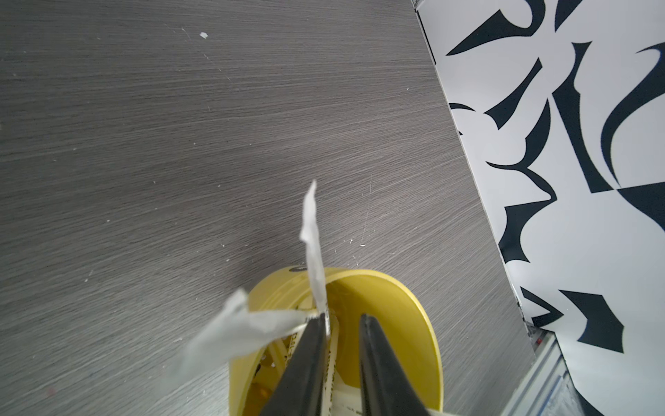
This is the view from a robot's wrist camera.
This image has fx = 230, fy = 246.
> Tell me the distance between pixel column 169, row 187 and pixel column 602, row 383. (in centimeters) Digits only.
75.9
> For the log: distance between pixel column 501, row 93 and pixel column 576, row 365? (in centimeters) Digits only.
52.3
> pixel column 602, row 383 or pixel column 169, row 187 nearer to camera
pixel column 169, row 187
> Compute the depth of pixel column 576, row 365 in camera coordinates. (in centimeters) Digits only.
45.8
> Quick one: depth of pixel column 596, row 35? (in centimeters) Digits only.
33.0
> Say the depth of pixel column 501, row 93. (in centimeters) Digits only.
44.2
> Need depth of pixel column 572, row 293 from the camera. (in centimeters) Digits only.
43.1
